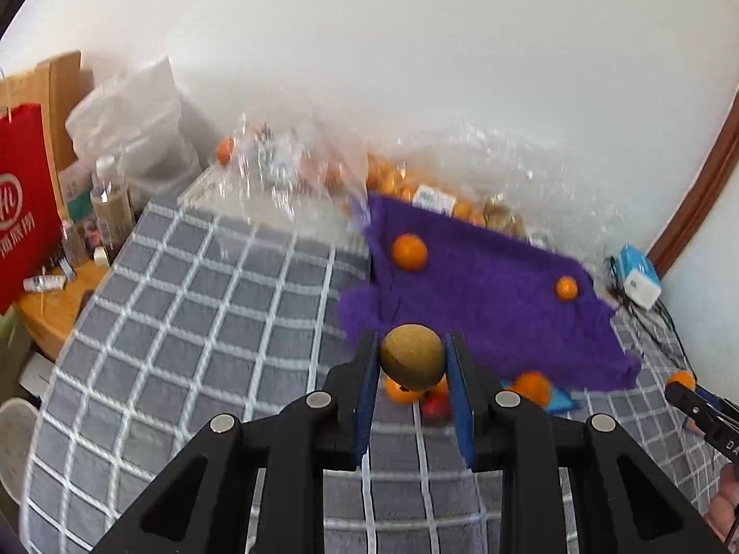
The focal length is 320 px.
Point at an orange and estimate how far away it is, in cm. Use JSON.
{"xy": [409, 252], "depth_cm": 33.5}
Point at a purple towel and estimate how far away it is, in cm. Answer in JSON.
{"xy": [487, 285], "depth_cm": 38.1}
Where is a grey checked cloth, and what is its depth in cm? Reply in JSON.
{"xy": [212, 315], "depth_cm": 22.0}
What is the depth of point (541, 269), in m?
0.449
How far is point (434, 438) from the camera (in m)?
0.216
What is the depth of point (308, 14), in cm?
36.7
